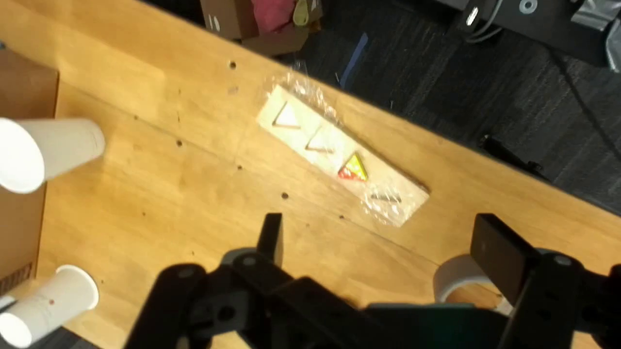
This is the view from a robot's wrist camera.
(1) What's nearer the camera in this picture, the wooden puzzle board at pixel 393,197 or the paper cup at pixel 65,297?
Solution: The wooden puzzle board.
